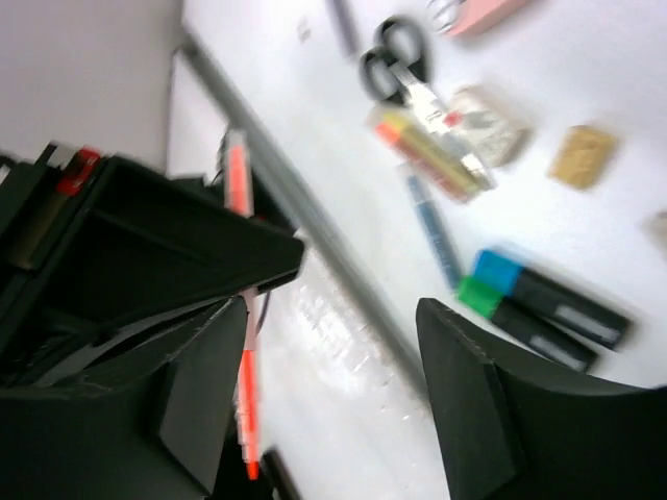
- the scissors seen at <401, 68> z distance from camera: 33 centimetres
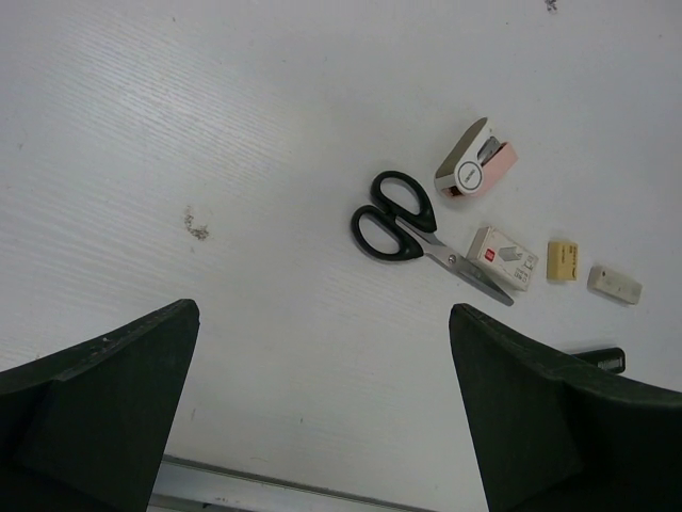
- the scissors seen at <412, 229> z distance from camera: 31 centimetres
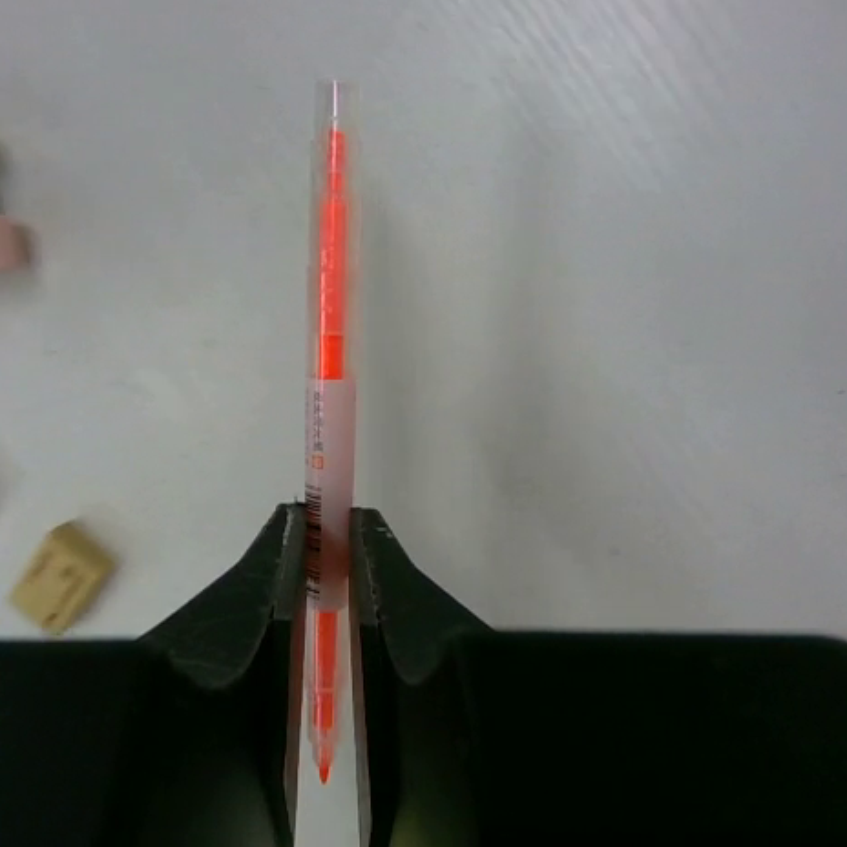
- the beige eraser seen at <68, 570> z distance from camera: 23 centimetres
